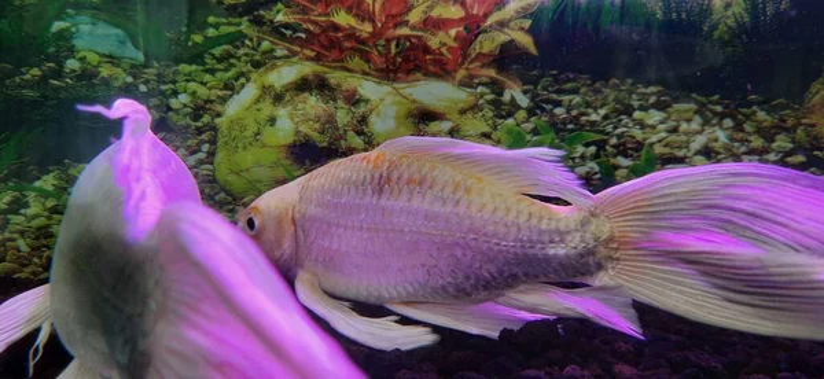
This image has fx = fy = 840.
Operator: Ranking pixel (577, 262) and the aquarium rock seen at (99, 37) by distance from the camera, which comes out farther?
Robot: I think the aquarium rock seen at (99, 37).
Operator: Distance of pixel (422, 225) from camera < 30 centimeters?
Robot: no
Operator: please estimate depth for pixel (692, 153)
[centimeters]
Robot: 51.3 centimeters, roughly.
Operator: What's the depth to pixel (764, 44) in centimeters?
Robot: 51.3 centimeters from the camera.
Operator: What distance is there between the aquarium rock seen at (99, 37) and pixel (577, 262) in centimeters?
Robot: I'd say 30.4 centimeters.
